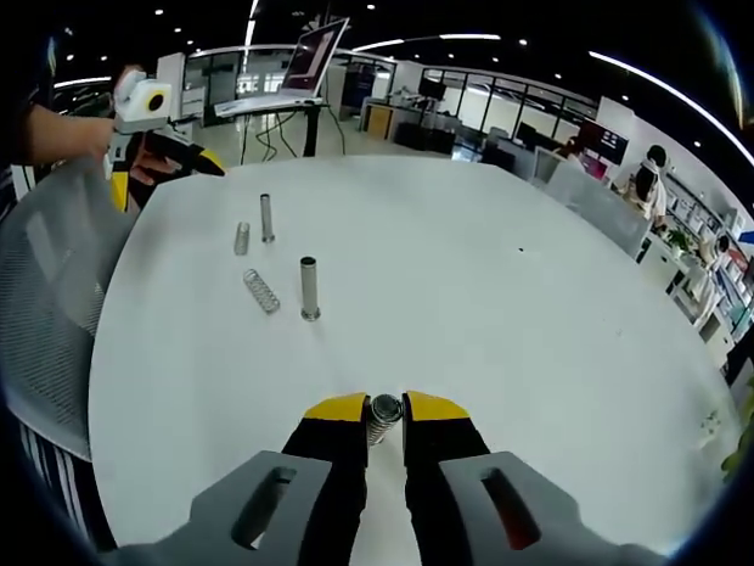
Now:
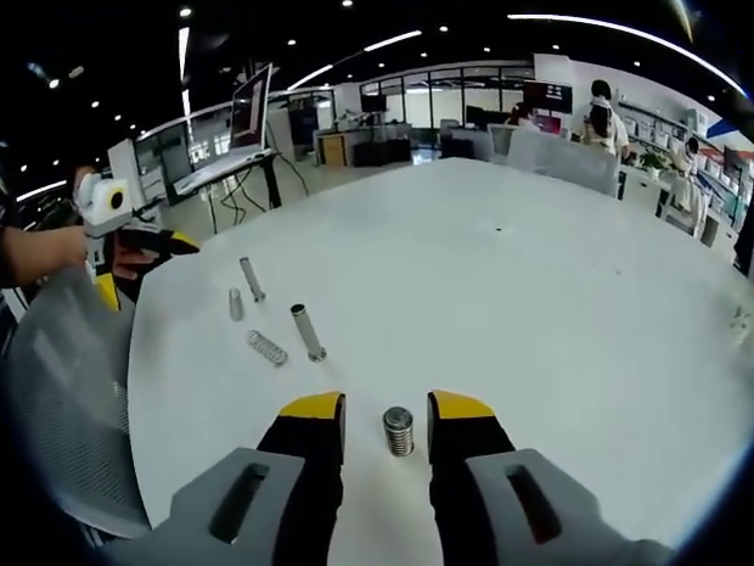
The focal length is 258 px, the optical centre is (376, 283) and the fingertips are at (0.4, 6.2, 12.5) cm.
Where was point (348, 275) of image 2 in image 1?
[364, 243]
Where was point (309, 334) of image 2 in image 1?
[311, 290]
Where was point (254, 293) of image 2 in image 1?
[264, 233]
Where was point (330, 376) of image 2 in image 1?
[319, 339]
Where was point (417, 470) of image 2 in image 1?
[391, 472]
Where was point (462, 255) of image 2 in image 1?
[481, 262]
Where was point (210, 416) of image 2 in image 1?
[184, 347]
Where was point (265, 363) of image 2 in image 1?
[255, 306]
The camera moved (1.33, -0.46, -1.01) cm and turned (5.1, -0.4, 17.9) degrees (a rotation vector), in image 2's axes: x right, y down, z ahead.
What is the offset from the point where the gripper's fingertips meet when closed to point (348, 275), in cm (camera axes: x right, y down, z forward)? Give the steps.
Match in image 1: (364, 243)
Lens distortion: small
Without the rotation = (364, 243) rotated by (-5.1, 0.4, -17.9) degrees = (358, 271)
Shift in x = 358 − 348 = 10 px
Pixels from centre = 358 − 376 = -18 px
Depth = (focal length × move right − pixels from centre × move ahead) / shift = (258 × 1.33 − (-18) × (-1.01)) / 10 = (343.14 − 18.18) / 10 = 324.96 / 10 = 32.5 cm
Right of the camera = (x − centre x) × depth / focal length = (348 − 376) × 32.5 / 258 = -3.5 cm
Down from the camera = (y − centre y) × depth / focal length = (275 − 283) × 32.5 / 258 = -1.0 cm
Offset = (right, down, depth) − fingertips = (-3.5, -1.0, 32.5) − (0.4, 6.2, 12.5) = (-3.9, -7.2, 20.0) cm
Between the fingers? no
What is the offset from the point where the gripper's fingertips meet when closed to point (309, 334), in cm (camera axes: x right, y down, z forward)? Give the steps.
Match in image 1: (311, 290)
Lens distortion: too large to triangulate
Depth ≈ 20.2 cm
Right of the camera ≈ -5.4 cm
Down from the camera ≈ 4.1 cm
Offset = (right, down, depth) − fingertips = (-5.4, 4.1, 20.2) − (0.4, 6.2, 12.5) = (-5.8, -2.1, 7.7) cm
Between the fingers? no
